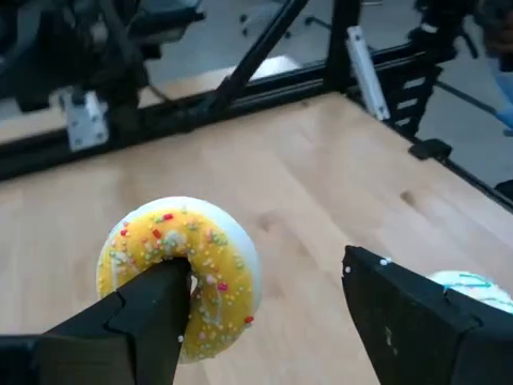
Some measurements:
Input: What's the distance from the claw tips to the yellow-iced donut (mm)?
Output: The gap is 30mm.
